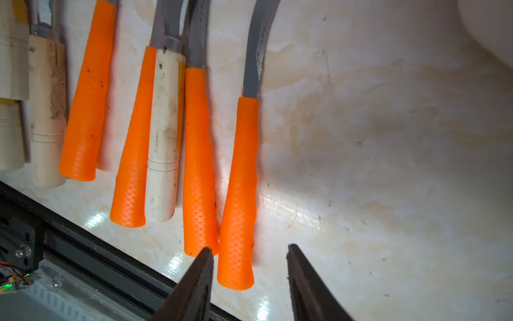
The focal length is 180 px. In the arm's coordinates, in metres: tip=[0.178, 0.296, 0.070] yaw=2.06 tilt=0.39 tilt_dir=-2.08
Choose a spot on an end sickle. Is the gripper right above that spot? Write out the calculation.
End sickle: pixel (241, 180)
Spot straight below the gripper: (267, 208)
Offset right in the image: about -0.019 m
Offset up in the image: about 0.025 m
Image right, in the arm's axes = (cos(yaw), sin(yaw)) = (cos(2.06), sin(2.06)) = (-0.470, 0.883)
Image up, in the arm's axes = (-sin(yaw), cos(yaw)) = (-0.883, -0.470)
Move = offset right * image right + offset up * image up = -0.019 * (-0.470, 0.883) + 0.025 * (-0.883, -0.470) = (-0.013, -0.029) m
Goal = tip + move = (0.178, 0.296) + (-0.013, -0.029) = (0.165, 0.267) m
Distance to move = sqrt((-0.013)^2 + (-0.029)^2) = 0.032 m
Lined up (within 0.02 m)? 0.032 >= 0.02, so no
